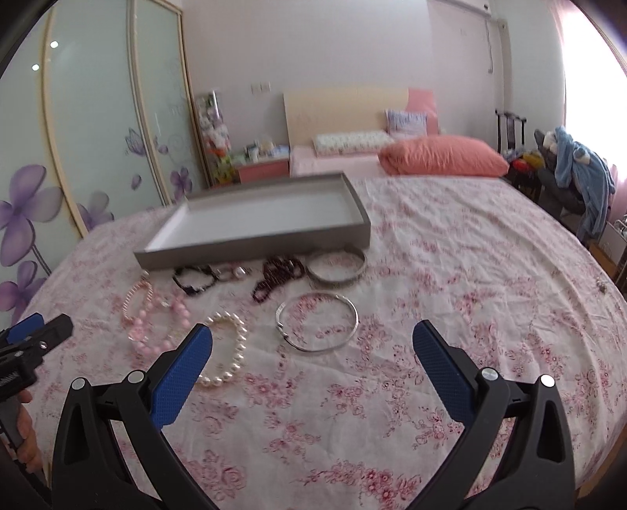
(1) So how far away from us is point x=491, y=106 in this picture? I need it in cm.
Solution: Depth: 182.5 centimeters.
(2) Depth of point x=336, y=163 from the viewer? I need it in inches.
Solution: About 62.6 inches.
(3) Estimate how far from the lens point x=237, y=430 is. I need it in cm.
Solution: The depth is 12.9 centimeters.
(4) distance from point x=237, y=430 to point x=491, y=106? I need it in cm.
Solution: 328.9 centimeters
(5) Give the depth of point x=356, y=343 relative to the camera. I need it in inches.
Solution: 7.2 inches.
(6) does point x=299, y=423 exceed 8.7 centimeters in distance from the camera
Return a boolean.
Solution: True
